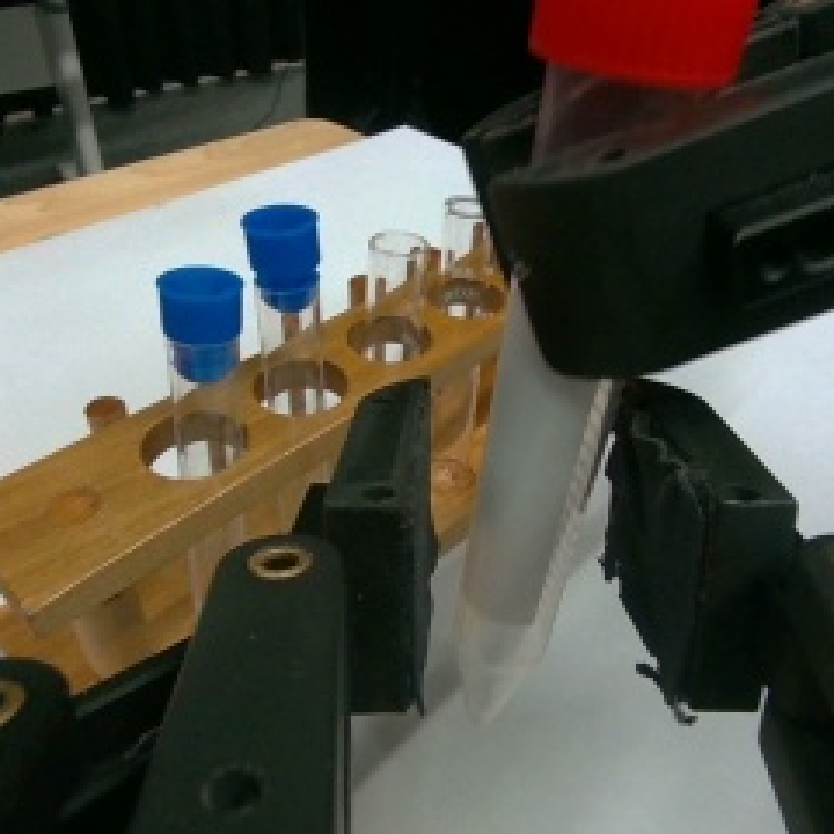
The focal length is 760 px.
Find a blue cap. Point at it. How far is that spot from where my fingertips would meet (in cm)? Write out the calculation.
Where the fingertips would meet: at (519, 468), depth ≈ 11.4 cm
Blue cap: at (279, 224), depth ≈ 16.1 cm
Ahead = object depth - fingertip depth = 16.1 - 11.4 = 4.7 cm
Right of the fingertips ≈ -4.7 cm
Down from the fingertips ≈ -4.9 cm
Distance = √(ahead² + right² + down²) = √(4.7² + (-4.7)² + (-4.9)²) = 8.3 cm
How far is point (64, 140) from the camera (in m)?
1.905
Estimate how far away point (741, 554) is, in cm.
7.5
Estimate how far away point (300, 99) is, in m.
2.256
